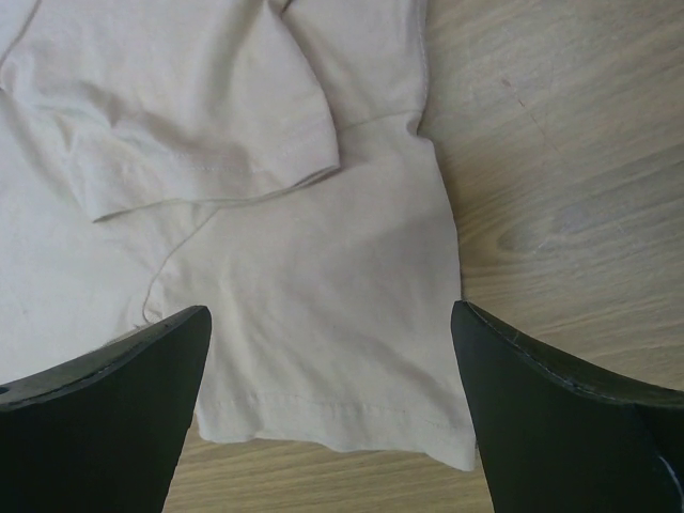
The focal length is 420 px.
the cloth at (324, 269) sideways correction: left 0.5 cm
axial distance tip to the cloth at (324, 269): 5.7 cm
